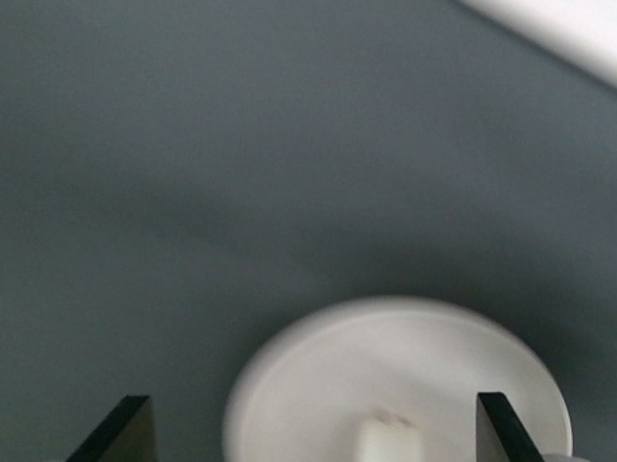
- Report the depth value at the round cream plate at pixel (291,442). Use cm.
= 34.3
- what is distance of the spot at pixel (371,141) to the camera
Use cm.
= 29.1
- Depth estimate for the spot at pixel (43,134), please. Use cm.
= 30.8
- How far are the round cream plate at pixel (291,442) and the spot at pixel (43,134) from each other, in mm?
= 228
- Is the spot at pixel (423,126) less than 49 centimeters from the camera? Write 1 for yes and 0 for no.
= 1
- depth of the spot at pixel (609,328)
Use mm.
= 313
